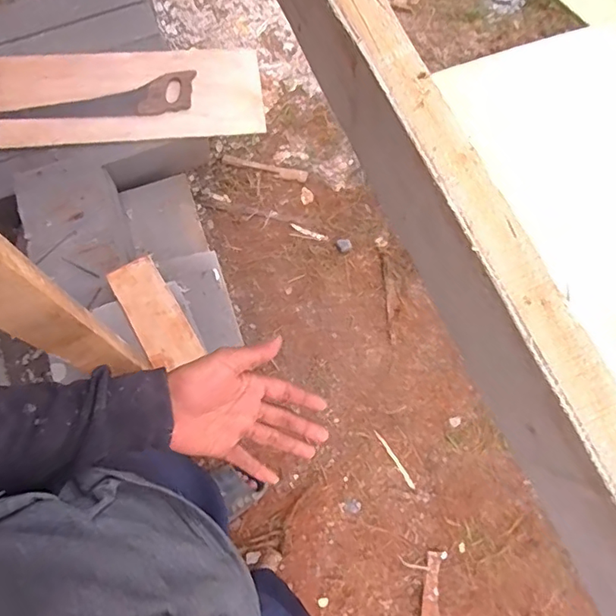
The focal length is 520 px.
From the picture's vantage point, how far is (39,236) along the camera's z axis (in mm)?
1165

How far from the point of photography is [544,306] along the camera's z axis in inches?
22.56

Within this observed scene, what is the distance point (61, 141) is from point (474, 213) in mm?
1131

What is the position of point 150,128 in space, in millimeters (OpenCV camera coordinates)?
(-410, -467, 1311)

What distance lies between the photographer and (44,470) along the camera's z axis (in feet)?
1.332

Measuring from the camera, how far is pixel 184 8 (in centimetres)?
155.7

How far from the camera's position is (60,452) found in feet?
1.341

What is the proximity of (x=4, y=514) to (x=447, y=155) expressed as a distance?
0.550 meters

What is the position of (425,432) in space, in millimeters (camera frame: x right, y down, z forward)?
(300, 319, 1382)

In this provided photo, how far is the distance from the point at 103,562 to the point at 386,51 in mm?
601

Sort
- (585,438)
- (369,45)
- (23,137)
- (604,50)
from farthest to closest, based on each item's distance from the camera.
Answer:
(604,50) → (23,137) → (369,45) → (585,438)

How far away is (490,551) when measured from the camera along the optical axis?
51.26 inches

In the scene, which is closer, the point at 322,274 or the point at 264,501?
the point at 264,501

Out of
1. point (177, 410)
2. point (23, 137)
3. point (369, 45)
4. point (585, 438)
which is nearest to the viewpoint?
point (177, 410)

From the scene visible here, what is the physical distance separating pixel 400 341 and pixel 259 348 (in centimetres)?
98.3

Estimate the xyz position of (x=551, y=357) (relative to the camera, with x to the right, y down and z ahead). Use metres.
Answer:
(0.253, 0.051, 0.565)

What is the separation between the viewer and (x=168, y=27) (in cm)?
151.9

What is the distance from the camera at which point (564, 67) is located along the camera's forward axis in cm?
158.6

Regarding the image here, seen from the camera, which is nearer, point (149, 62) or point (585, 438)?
point (585, 438)

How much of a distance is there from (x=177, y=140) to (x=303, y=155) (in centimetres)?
39.0

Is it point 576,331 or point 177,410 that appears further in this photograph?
point 576,331

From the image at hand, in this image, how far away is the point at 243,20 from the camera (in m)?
1.592

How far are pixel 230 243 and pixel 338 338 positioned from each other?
411 mm
